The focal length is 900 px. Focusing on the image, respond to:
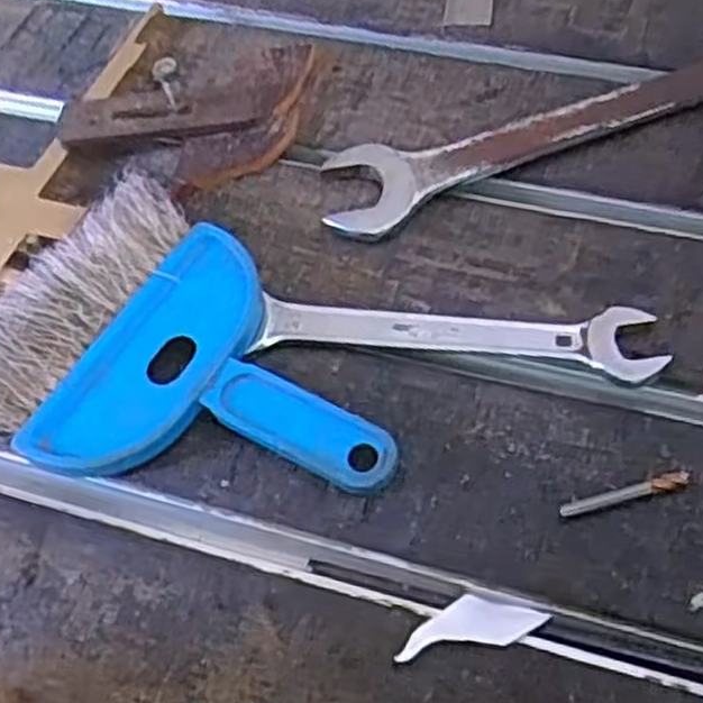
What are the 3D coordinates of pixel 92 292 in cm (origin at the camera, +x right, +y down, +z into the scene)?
(-10.9, -2.5, 38.5)

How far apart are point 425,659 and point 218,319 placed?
0.162m

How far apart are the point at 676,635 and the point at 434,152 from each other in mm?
244

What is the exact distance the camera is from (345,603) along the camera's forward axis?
319 mm

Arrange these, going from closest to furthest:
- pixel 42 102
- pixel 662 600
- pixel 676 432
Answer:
1. pixel 662 600
2. pixel 676 432
3. pixel 42 102

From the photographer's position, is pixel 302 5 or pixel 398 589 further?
pixel 302 5

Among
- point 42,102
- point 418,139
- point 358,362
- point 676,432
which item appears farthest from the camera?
point 42,102

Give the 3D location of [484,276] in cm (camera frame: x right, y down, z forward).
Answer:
(5.9, -3.3, 39.3)

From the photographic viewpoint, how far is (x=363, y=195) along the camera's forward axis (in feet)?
1.417

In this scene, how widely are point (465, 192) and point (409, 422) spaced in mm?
129

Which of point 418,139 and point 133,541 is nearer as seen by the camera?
point 133,541

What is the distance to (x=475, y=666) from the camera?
0.978ft

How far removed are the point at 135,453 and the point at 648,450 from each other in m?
0.196

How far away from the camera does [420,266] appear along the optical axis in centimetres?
40.0

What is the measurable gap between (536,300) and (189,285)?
0.149 meters

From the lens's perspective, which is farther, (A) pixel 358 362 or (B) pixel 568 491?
(A) pixel 358 362

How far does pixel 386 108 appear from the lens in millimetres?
465

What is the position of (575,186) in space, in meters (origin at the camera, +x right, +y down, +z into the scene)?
(0.107, -0.079, 0.424)

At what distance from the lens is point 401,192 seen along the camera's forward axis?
0.418m

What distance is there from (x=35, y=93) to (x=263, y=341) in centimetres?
23.0

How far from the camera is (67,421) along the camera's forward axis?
1.179ft

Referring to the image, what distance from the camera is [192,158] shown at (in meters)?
0.448

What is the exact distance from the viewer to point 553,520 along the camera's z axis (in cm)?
32.4
